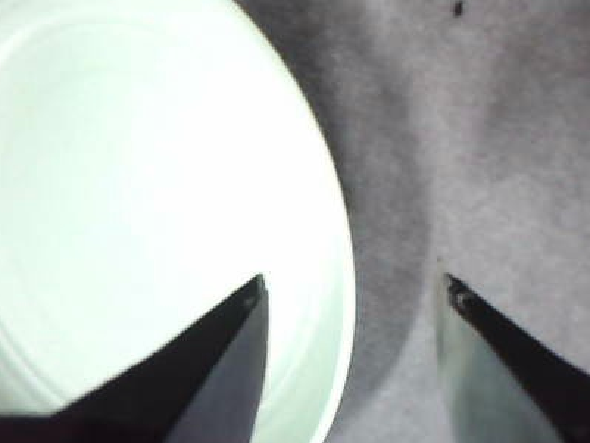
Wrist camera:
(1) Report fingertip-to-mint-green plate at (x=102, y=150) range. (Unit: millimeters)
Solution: 126 mm.
